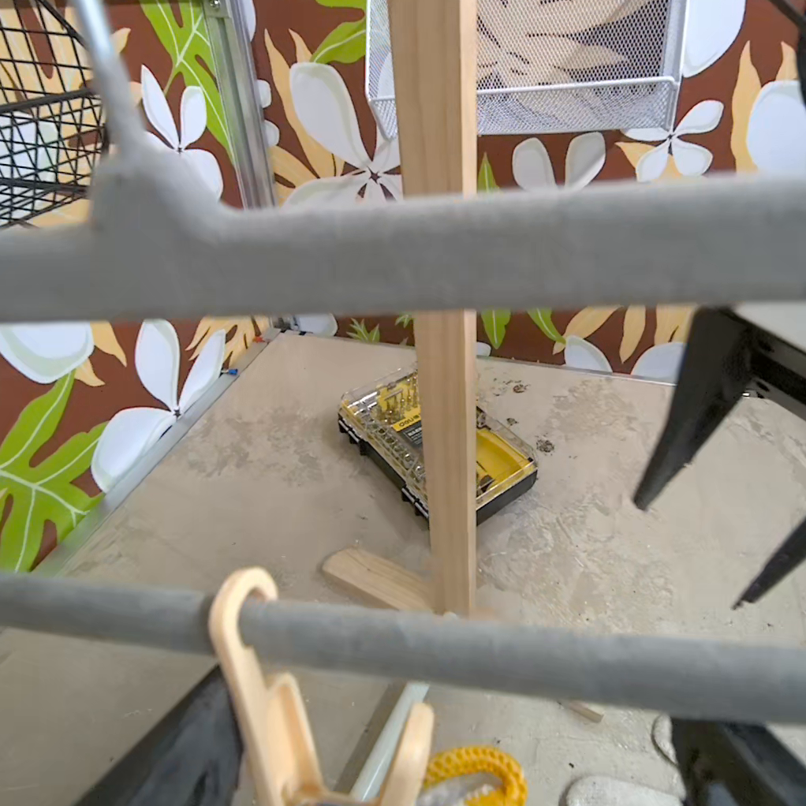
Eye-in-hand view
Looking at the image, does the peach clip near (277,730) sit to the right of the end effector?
No
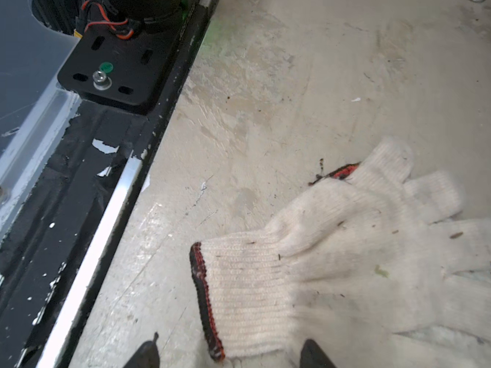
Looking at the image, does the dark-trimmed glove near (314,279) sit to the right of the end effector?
Yes
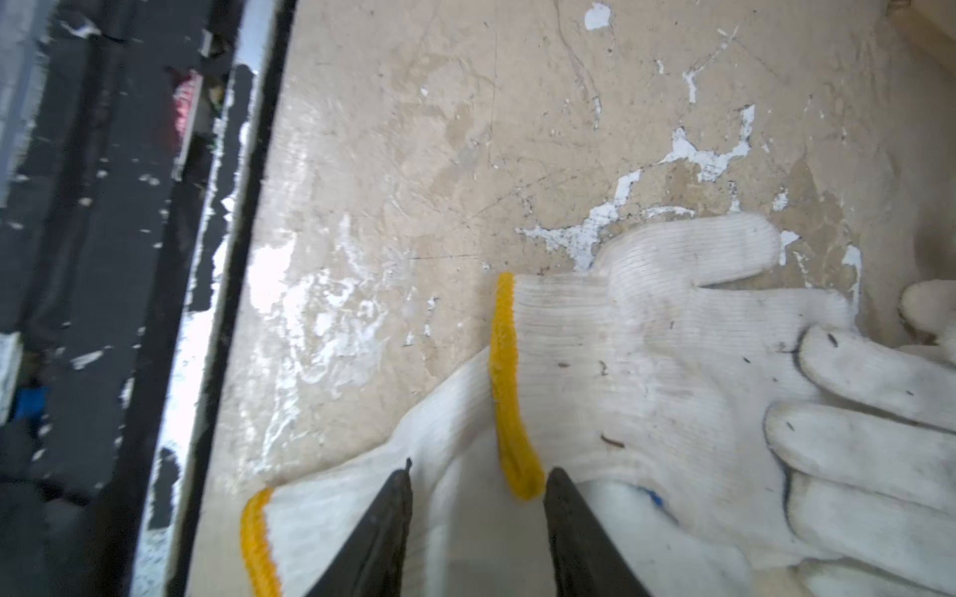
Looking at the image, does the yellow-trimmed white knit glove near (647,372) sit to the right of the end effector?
Yes
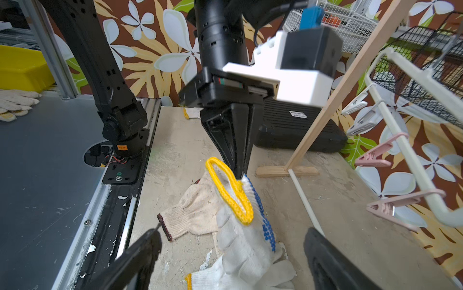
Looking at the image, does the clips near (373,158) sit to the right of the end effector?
Yes
